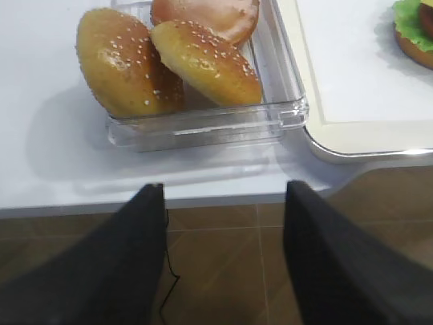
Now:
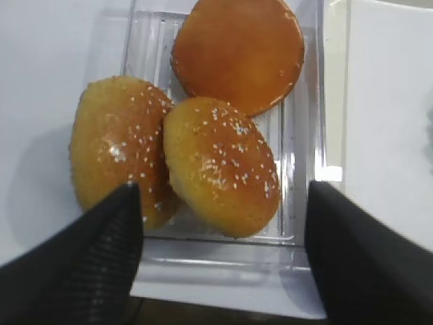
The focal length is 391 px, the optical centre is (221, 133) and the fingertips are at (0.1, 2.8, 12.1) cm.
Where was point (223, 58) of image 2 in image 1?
[192, 8]
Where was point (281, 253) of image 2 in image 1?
[275, 147]
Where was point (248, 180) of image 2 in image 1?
[227, 57]
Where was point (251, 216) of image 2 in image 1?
[235, 84]
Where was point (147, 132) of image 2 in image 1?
[138, 36]
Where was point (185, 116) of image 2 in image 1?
[167, 22]
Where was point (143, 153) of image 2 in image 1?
[137, 48]
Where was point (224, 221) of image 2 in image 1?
[213, 84]
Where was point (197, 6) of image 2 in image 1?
out of view
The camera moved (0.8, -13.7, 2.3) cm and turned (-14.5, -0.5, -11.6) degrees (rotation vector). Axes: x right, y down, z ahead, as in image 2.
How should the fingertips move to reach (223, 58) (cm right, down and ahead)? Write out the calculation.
In image 1: (192, 8)
Lens distortion: small
Without the rotation = (192, 8) rotated by (14.5, 0.5, 11.6) degrees = (232, -116)
Shift in y = -116 - 58 = -174 px
Pixels from centre = -116 - 133 = -249 px
Depth = (focal length * move down - pixels from centre * move ahead) / shift = (391 * (-13.7) - (-249) * 2.3) / (-174) = (-5356.7 - (-572.7)) / (-174) = -4784 / (-174) = 27.5 cm
Right of the camera = (x - centre x) * depth / focal length = (223 - 221) * 27.5 / 391 = 0.1 cm
Down from the camera = (y - centre y) * depth / focal length = (58 - 133) * 27.5 / 391 = -5.3 cm
From the fingertips = (right, down, depth) - fingertips = (0.1, -5.3, 27.5) - (0.1, 2.8, 12.1) = (0.0, -8.1, 15.4) cm
Between the fingers? no
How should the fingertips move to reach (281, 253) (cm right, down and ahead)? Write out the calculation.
In image 1: (275, 147)
Lens distortion: small
Without the rotation = (275, 147) rotated by (14.5, 0.5, 11.6) degrees = (286, 59)
Shift in y = 59 - 253 = -194 px
Pixels from centre = 59 - 133 = -74 px
Depth = (focal length * move down - pixels from centre * move ahead) / shift = (391 * (-13.7) - (-74) * 2.3) / (-194) = (-5356.7 - (-170.2)) / (-194) = -5186.5 / (-194) = 26.7 cm
Right of the camera = (x - centre x) * depth / focal length = (281 - 221) * 26.7 / 391 = 4.1 cm
Down from the camera = (y - centre y) * depth / focal length = (253 - 133) * 26.7 / 391 = 8.2 cm
From the fingertips = (right, down, depth) - fingertips = (4.1, 8.2, 26.7) - (0.1, 2.8, 12.1) = (4.0, 5.4, 14.6) cm
Between the fingers? no
